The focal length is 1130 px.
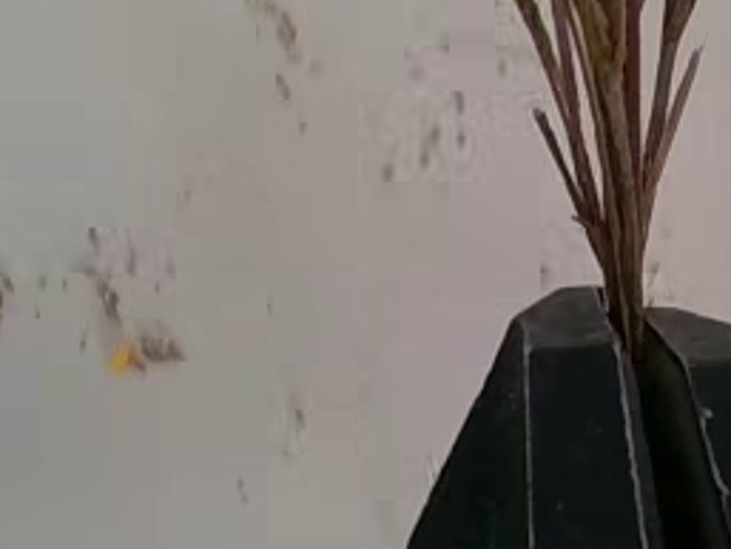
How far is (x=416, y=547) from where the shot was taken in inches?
2.70

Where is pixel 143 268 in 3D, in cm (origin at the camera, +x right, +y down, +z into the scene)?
(-3.5, -0.1, 19.0)

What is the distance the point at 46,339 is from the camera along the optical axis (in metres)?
0.19

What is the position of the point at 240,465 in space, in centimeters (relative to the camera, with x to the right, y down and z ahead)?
(-1.9, 3.0, 18.2)

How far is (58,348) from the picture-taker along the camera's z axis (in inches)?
7.36

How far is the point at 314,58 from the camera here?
199 mm

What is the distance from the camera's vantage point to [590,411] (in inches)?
2.93

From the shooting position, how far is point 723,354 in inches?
3.09

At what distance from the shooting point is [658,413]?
0.08 m

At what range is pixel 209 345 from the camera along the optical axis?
0.19 meters

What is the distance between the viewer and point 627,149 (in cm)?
9.3
